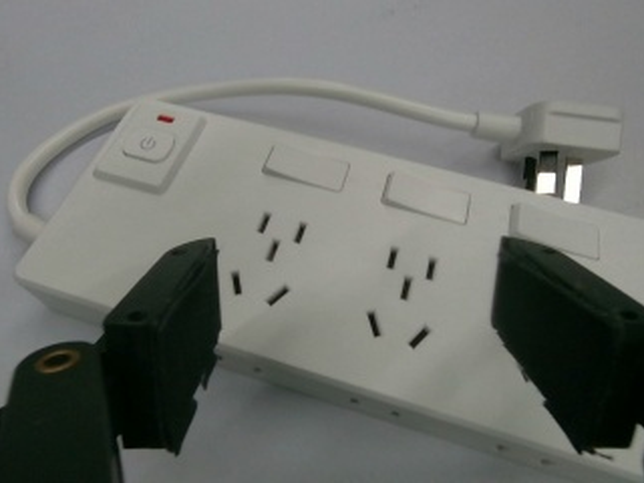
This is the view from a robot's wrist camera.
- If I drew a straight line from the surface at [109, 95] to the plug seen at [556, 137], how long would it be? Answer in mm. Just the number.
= 199
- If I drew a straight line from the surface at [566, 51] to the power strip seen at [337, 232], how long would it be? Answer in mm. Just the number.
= 184
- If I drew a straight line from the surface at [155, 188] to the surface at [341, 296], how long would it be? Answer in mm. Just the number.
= 75
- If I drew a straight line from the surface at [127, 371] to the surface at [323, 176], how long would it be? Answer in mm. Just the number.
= 104
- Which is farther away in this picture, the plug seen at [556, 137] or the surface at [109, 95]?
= surface at [109, 95]
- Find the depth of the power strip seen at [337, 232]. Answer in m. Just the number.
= 0.147
